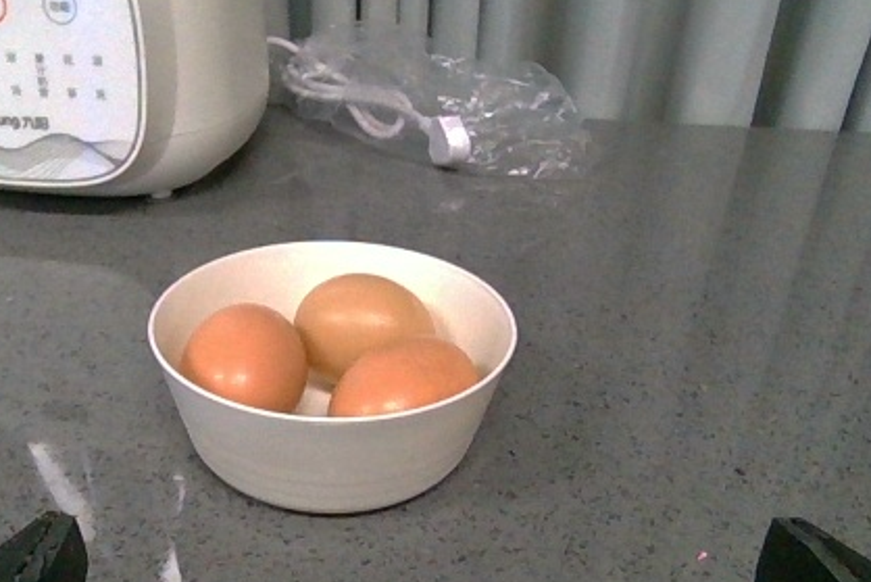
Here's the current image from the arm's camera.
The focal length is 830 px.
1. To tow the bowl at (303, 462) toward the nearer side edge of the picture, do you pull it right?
no
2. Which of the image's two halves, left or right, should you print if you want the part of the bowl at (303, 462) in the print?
left
